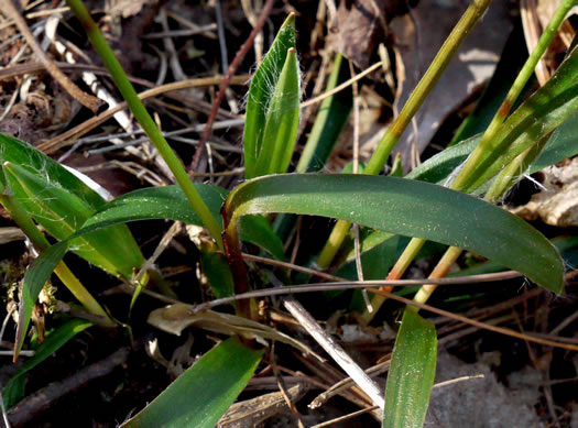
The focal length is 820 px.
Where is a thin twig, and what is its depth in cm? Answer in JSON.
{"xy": [353, 286], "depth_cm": 13.8}
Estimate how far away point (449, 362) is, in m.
0.161
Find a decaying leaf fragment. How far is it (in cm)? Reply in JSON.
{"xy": [217, 324], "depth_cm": 14.4}
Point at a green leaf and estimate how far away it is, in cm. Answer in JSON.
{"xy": [409, 217], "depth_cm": 11.4}
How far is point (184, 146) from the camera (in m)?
0.178
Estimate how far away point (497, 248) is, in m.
0.113
